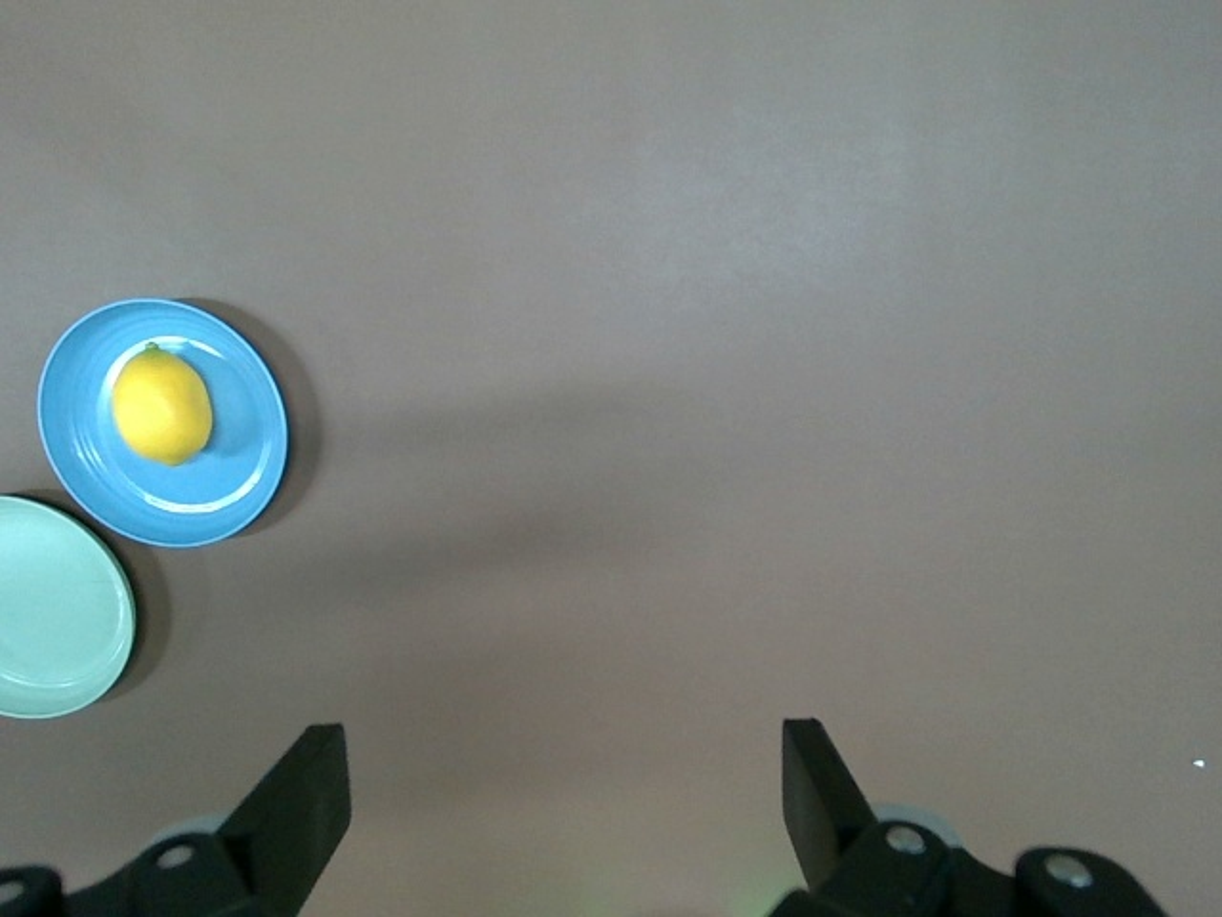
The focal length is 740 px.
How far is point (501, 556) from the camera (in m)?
0.609
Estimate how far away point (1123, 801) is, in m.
0.637
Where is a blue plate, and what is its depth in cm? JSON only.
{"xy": [235, 488], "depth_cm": 59.3}
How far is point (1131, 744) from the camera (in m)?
0.625
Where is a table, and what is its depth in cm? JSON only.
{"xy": [568, 765], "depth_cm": 64.8}
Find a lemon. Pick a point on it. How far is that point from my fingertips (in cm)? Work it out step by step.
Where the fingertips would meet: pixel (567, 730), depth ≈ 16.4 cm
Lemon: pixel (159, 409), depth ≈ 53.0 cm
Ahead = object depth − fingertip depth = 53.0 − 16.4 = 36.6 cm
Right of the fingertips ≈ -31.9 cm
Down from the fingertips ≈ -9.7 cm
Distance = √(ahead² + right² + down²) = √(36.6² + (-31.9)² + (-9.7)²) = 49.5 cm
